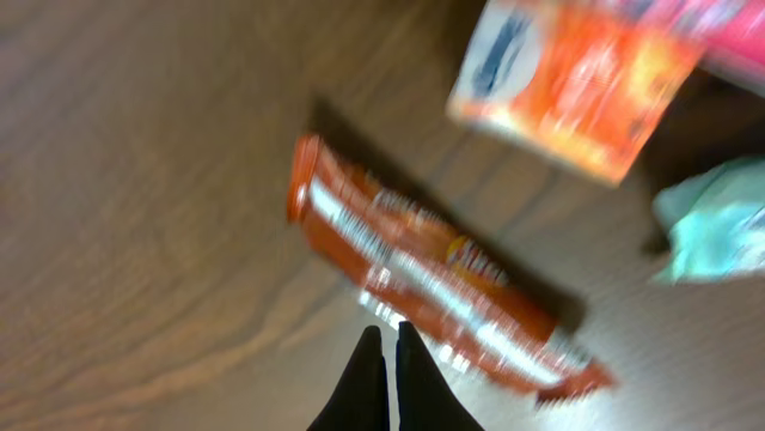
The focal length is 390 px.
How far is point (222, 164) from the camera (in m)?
0.216
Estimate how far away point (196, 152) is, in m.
0.218
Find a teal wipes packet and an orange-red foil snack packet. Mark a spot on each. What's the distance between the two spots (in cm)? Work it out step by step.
Teal wipes packet: pixel (710, 208), depth ≈ 14.1 cm
Orange-red foil snack packet: pixel (423, 273), depth ≈ 17.8 cm
Offset in the image plane ≈ 10.5 cm
Depth offset = 17.8 - 14.1 = 3.7 cm
Distance = √(offset in the image plane² + depth offset²) = √(10.5² + 3.7²) = 11.1 cm
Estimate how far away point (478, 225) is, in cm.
18.9
